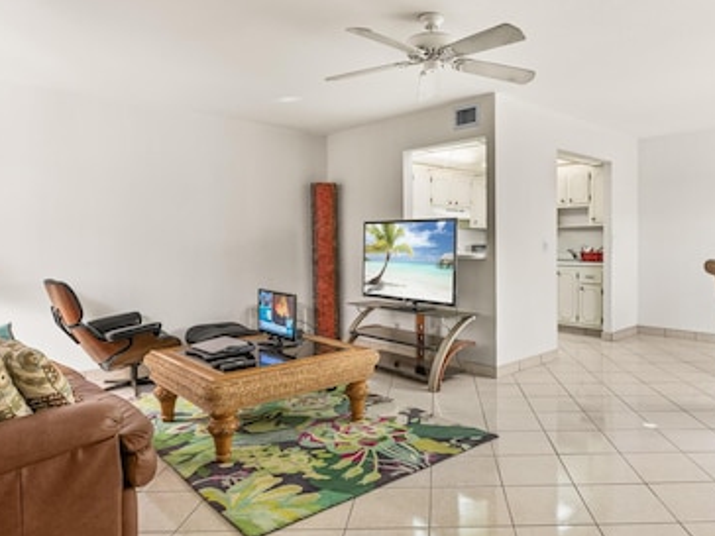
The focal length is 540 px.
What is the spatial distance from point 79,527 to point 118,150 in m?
3.78

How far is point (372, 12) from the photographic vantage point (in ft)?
9.31

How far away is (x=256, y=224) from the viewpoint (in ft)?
19.3

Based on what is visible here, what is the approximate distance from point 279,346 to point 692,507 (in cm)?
259

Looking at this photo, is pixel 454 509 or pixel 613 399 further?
pixel 613 399

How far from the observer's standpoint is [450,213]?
6.46 m

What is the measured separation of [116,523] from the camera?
2.10 metres

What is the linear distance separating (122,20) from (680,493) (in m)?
3.78

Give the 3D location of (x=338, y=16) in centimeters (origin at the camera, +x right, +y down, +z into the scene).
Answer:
(-8, -138, 292)

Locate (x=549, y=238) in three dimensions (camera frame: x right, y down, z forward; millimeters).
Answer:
(1827, -282, 4829)

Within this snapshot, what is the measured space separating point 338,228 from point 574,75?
10.2 ft

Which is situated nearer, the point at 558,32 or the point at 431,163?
the point at 558,32

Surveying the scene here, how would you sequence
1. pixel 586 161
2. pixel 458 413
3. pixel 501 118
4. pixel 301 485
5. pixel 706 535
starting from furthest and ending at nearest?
1. pixel 586 161
2. pixel 501 118
3. pixel 458 413
4. pixel 301 485
5. pixel 706 535

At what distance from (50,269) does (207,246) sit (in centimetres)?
128

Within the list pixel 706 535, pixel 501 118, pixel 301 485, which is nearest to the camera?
pixel 706 535

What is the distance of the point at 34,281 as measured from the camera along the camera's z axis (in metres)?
4.76

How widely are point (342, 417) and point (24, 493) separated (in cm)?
199

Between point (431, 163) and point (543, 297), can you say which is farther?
point (431, 163)

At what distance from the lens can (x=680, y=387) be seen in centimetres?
392

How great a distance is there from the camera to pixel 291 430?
11.3ft

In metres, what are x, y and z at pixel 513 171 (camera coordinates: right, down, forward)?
(1.38, -0.84, 4.47)

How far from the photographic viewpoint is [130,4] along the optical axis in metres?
2.94

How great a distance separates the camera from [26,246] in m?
4.72
